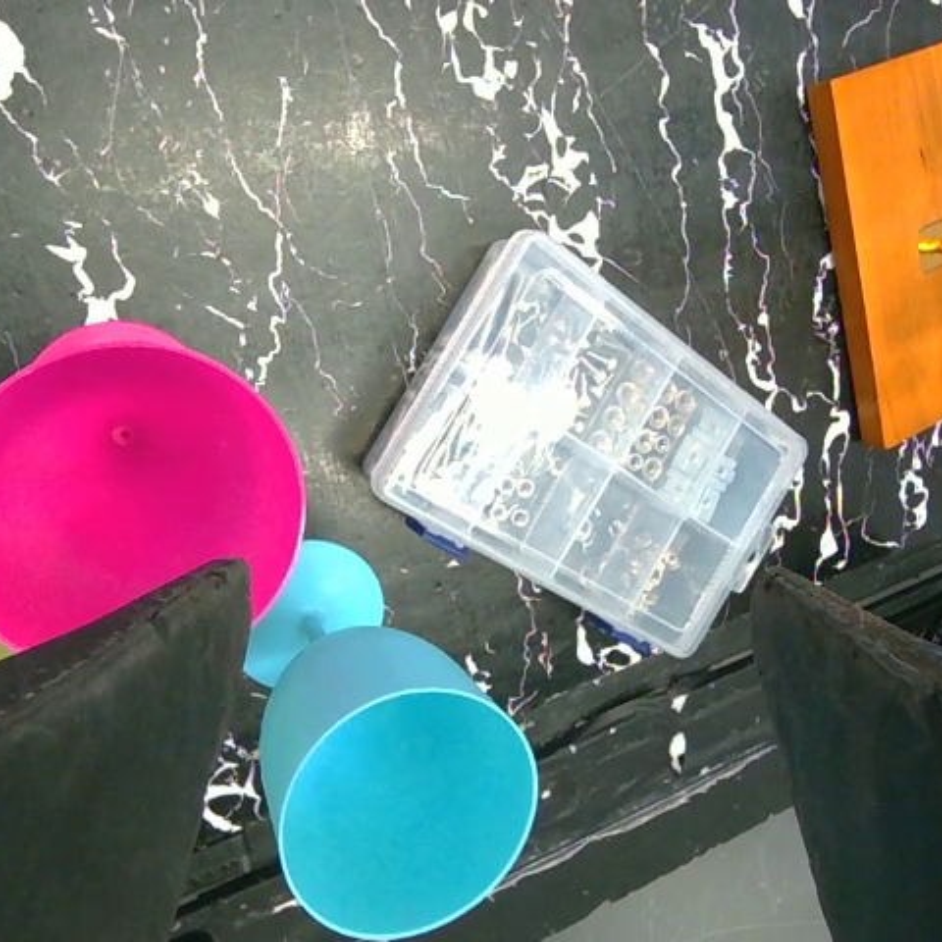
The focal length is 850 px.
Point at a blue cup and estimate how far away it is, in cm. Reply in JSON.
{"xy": [395, 756], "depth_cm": 31.6}
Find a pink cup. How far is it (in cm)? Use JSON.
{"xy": [118, 479], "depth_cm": 28.8}
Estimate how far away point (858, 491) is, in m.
0.54
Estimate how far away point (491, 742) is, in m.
0.28
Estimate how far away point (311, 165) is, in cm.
35.7
